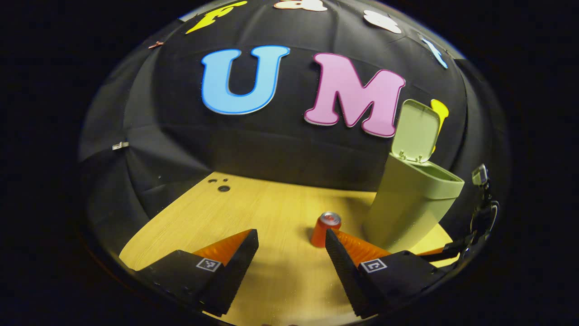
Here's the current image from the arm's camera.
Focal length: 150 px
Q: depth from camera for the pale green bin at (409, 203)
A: Estimated at 21.5 centimeters.
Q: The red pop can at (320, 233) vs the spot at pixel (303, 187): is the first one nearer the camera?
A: yes
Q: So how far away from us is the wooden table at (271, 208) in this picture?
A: Around 50.0 centimeters.
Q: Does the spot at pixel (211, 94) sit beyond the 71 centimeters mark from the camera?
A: no
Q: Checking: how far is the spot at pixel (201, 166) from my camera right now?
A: Roughly 63.4 centimeters.
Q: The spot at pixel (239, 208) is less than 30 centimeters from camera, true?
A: no
